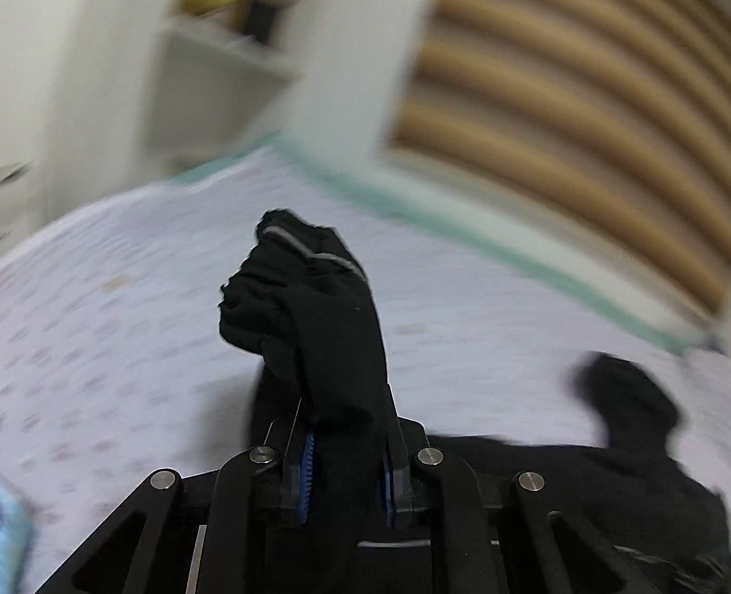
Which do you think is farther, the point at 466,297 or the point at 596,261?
the point at 596,261

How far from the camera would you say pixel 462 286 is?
681 millimetres

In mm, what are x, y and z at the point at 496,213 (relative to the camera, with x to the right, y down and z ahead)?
(368, -234, 851)

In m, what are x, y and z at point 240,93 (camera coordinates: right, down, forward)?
(-0.396, -0.660, 0.861)

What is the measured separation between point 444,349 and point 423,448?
1.263 ft

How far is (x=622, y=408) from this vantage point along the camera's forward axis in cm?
39.1

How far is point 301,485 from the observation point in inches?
2.82

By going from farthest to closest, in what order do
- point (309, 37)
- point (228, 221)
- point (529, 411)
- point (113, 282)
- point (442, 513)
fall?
point (309, 37) > point (228, 221) > point (529, 411) > point (113, 282) > point (442, 513)

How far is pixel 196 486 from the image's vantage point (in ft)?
0.21

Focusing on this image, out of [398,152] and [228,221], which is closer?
[228,221]

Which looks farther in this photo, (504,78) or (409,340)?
(504,78)

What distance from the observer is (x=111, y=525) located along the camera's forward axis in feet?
0.14

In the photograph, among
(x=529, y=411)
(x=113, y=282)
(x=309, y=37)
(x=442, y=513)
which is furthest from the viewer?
(x=309, y=37)

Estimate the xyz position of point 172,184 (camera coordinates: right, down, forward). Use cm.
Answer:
(-39.6, -23.4, 56.9)

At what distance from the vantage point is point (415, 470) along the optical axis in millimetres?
76

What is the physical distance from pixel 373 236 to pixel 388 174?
25.9 centimetres

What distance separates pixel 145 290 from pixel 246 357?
6.38 inches

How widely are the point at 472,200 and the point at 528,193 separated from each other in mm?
163

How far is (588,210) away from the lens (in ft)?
2.46

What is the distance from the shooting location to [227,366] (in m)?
0.30

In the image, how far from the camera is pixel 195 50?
0.48 m

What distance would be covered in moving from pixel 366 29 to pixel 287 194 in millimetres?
553

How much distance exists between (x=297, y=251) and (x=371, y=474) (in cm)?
9.1
